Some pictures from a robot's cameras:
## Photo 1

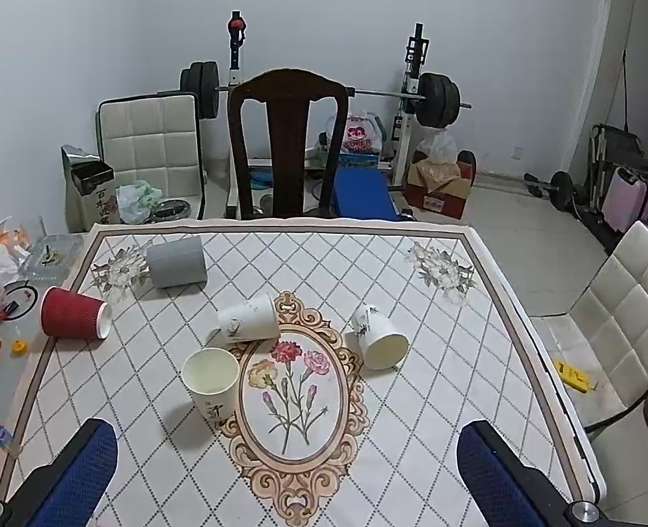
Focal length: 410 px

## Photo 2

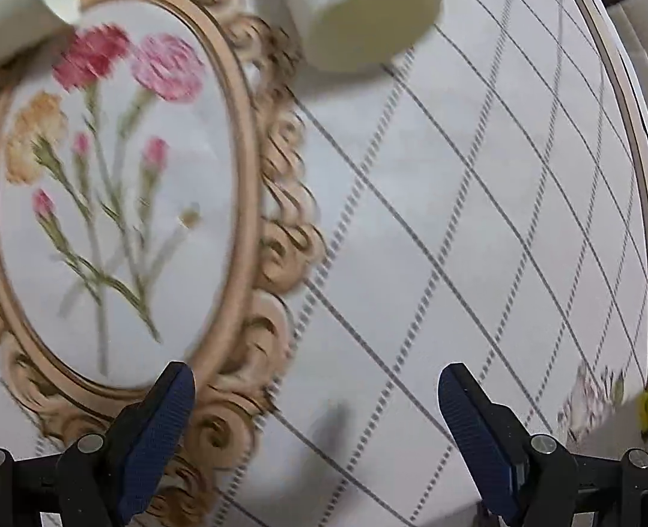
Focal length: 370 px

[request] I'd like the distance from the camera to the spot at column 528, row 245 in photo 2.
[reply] About 21.2 centimetres.
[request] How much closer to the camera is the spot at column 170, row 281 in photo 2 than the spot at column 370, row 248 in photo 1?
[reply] 71.3 centimetres.
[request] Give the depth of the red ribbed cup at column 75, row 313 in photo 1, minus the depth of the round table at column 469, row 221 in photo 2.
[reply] 37.3 centimetres.
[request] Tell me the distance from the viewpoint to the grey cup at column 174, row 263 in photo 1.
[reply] About 69.2 centimetres.
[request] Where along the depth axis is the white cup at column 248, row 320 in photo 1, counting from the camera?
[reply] About 61.7 centimetres.
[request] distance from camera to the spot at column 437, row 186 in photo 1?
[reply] About 238.2 centimetres.
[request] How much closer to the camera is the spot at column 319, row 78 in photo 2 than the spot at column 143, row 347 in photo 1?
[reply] 43.4 centimetres.
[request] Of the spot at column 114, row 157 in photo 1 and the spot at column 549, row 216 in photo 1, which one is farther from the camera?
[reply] The spot at column 549, row 216 in photo 1.
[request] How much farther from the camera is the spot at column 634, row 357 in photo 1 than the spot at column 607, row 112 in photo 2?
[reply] 70.1 centimetres.
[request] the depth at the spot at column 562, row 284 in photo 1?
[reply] About 208.4 centimetres.
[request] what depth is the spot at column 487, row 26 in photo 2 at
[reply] About 21.1 centimetres.
